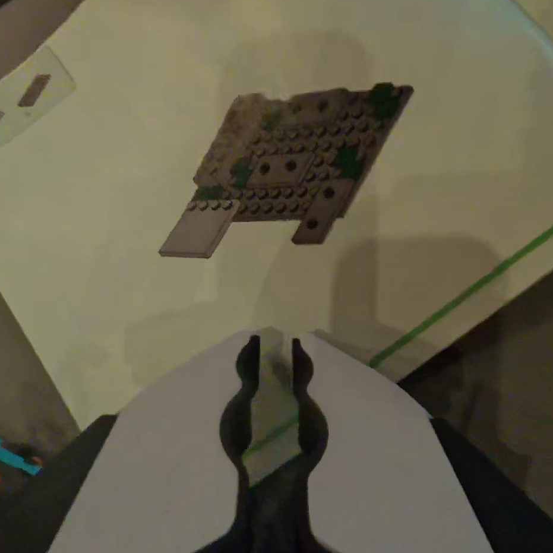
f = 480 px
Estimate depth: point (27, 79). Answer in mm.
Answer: 199 millimetres
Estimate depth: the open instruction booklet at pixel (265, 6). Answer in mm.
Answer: 186 millimetres
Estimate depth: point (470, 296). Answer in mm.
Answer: 139 millimetres
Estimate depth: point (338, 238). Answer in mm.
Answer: 155 millimetres
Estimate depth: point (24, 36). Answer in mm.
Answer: 207 millimetres
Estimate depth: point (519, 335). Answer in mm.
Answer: 140 millimetres
